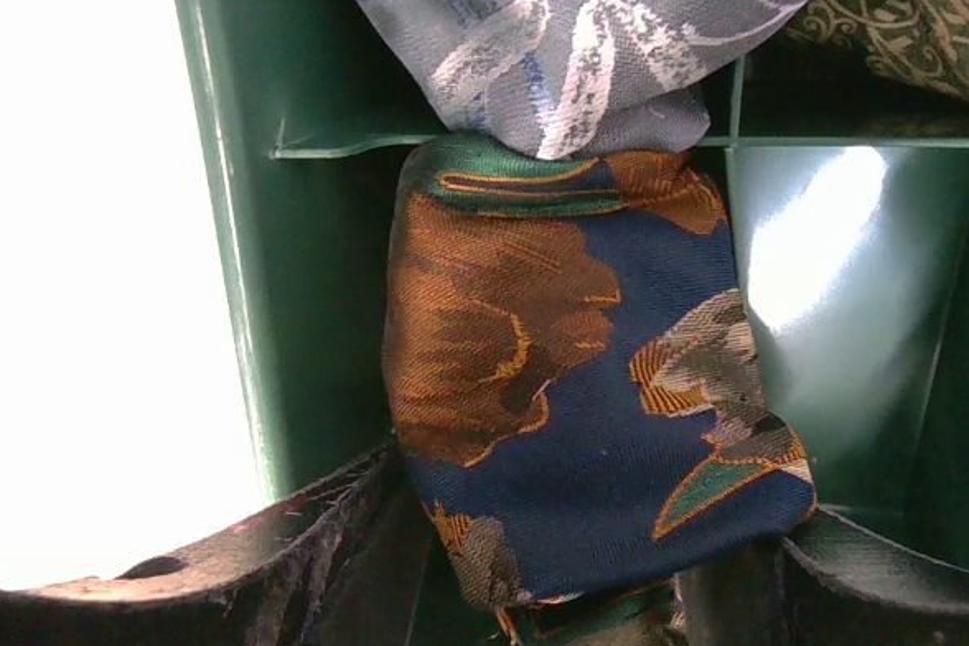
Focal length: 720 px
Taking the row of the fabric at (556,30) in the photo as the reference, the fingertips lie below it.
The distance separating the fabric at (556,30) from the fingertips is 9.2 cm.
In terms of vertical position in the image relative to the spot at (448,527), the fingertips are further up.
